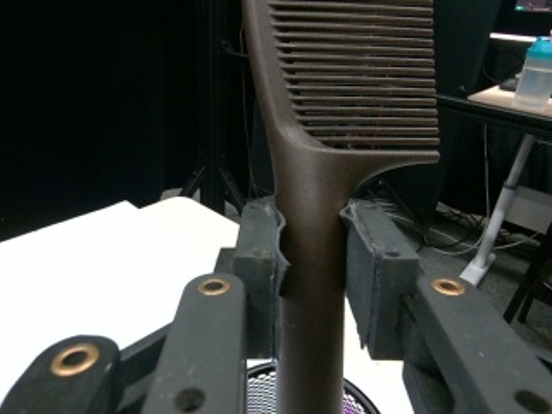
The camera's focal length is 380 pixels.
direct distance pixel (440, 49)–pixel (528, 180) (millimetres):
590
bottle in view:
YES
farther item, pixel (18, 45) vs pixel (192, 269):
pixel (18, 45)
